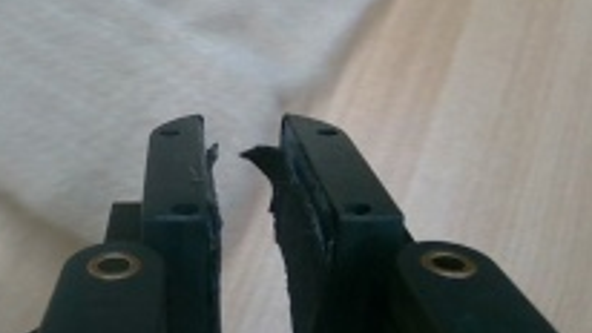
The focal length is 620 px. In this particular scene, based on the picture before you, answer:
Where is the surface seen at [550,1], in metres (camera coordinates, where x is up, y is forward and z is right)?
(0.051, 0.207, 0.077)

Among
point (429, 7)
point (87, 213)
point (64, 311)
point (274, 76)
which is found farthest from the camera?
point (429, 7)

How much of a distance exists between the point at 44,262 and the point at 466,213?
0.355ft

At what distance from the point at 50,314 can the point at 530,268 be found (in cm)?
14.0

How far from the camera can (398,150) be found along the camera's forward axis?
171 mm

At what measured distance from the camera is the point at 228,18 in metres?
0.167

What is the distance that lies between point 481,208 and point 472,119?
2.6 centimetres

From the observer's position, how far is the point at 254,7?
0.559 feet

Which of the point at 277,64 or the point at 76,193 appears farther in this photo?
the point at 277,64

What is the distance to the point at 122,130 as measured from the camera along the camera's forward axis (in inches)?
5.75

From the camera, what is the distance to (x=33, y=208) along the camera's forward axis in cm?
13.3

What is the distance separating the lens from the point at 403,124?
174mm

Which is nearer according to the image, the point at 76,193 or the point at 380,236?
the point at 380,236

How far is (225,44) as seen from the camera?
16.4 cm

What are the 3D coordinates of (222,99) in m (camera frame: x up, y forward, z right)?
(0.017, 0.158, -0.019)

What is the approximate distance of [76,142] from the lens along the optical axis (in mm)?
141

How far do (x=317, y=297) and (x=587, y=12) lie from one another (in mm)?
167

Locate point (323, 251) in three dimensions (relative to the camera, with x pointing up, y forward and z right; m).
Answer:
(-0.011, 0.085, 0.003)

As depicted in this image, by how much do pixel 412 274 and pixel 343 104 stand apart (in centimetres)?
9.8

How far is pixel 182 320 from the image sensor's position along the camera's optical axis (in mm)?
80

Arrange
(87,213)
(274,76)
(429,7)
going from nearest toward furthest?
(87,213) → (274,76) → (429,7)

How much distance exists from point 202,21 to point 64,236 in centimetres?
6.8

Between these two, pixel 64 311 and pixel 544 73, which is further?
pixel 544 73
